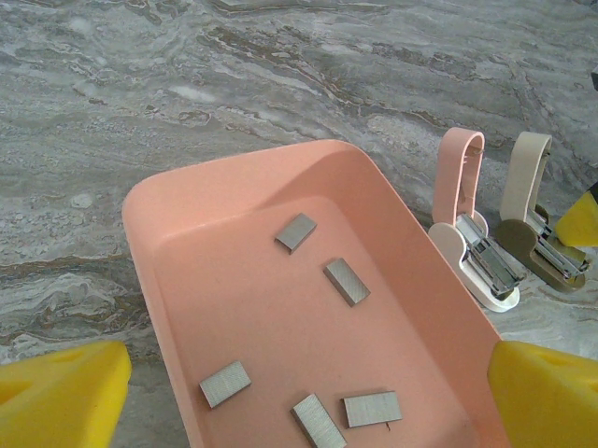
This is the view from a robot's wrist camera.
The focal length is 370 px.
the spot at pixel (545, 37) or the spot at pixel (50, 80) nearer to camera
The spot at pixel (50, 80).
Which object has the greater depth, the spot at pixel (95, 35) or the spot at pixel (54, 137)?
The spot at pixel (95, 35).
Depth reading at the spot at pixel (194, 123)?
9.9 inches.
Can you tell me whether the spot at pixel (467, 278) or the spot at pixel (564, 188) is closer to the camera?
The spot at pixel (467, 278).
